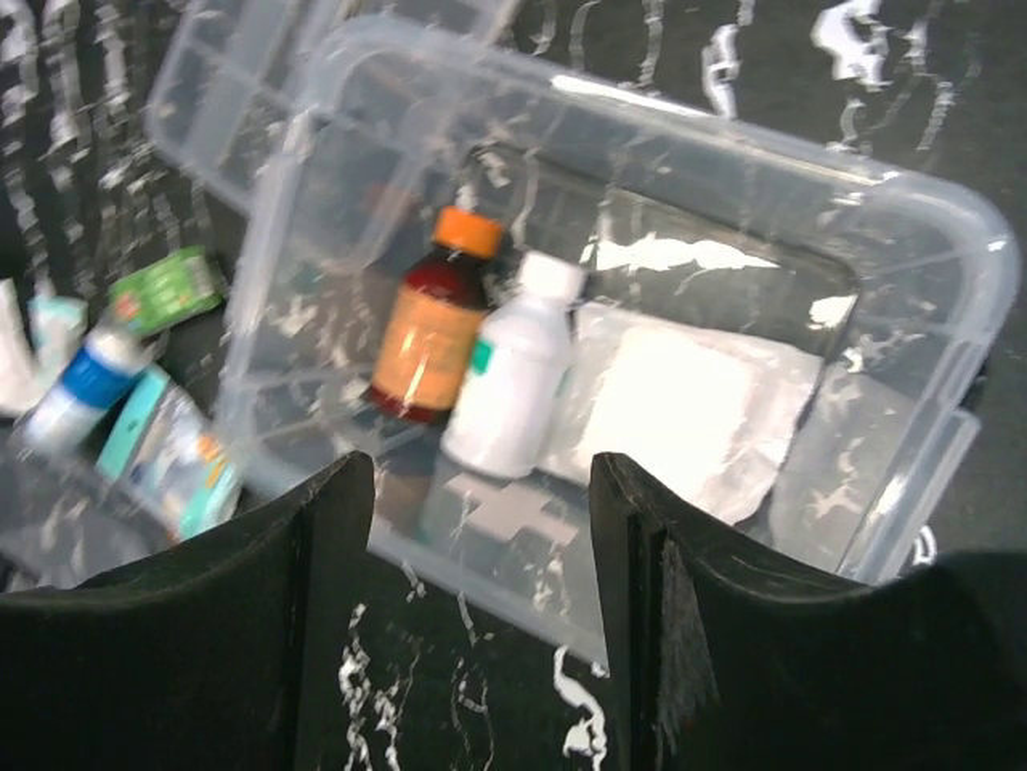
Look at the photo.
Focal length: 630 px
Tell me the actual length of the white bottle at [522, 354].
10.0 centimeters or so.

I'd like the distance from the camera to the orange cap.
Close to 28.3 centimeters.

Can the hand, opened 3 centimeters, get around the white bottle at [522, 354]? (Y/N)
N

